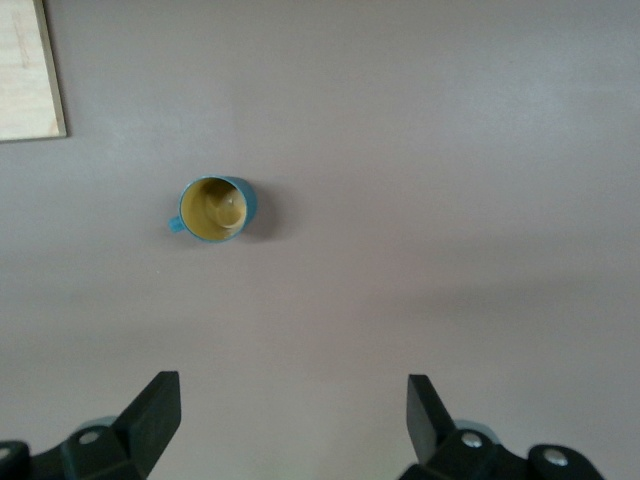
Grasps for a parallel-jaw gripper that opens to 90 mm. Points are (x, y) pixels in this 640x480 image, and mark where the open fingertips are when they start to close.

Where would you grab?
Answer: [[186, 164], [217, 192]]

